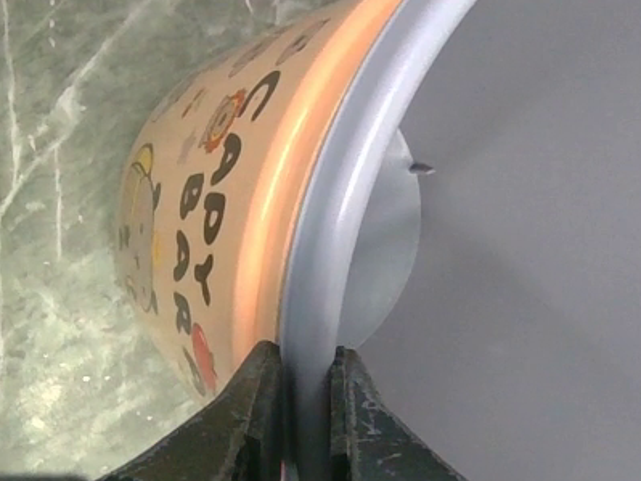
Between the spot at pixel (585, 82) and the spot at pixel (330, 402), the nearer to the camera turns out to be the spot at pixel (330, 402).
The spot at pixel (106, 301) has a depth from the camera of 38.8 cm.
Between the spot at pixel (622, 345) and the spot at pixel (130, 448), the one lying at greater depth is the spot at pixel (130, 448).
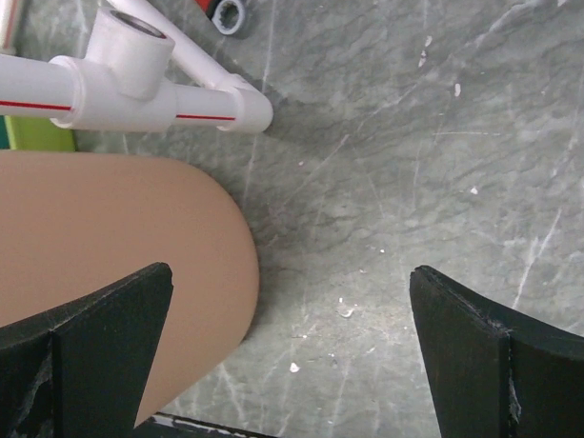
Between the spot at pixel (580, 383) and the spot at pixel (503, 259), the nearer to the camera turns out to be the spot at pixel (580, 383).
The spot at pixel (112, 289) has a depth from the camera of 11.4 cm.
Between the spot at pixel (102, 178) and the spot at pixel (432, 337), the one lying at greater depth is the spot at pixel (102, 178).
